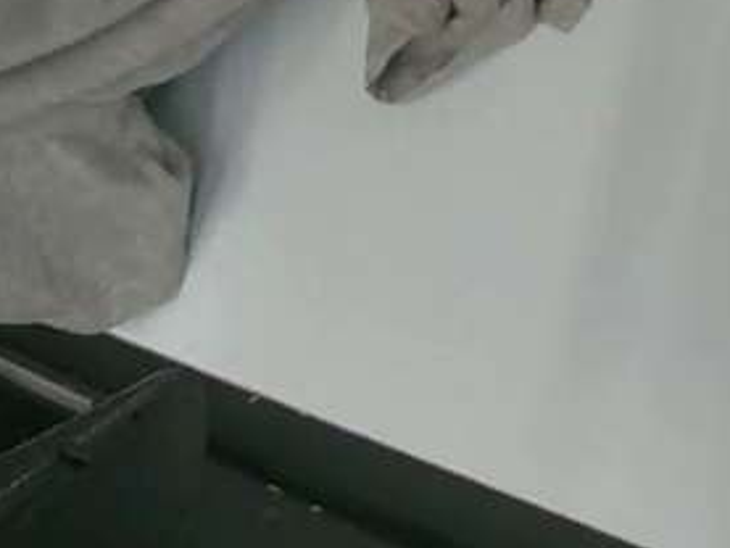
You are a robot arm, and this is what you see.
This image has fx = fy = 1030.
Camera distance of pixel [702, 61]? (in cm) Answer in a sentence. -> From the lens, pixel [702, 61] is about 40.1 cm away.
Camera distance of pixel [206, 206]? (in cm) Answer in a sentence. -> From the lens, pixel [206, 206] is about 57.5 cm away.
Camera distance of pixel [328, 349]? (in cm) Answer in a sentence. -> From the lens, pixel [328, 349] is about 51.5 cm away.
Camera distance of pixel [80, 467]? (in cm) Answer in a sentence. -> From the lens, pixel [80, 467] is about 11.1 cm away.
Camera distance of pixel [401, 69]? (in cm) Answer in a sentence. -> From the lens, pixel [401, 69] is about 48.0 cm away.
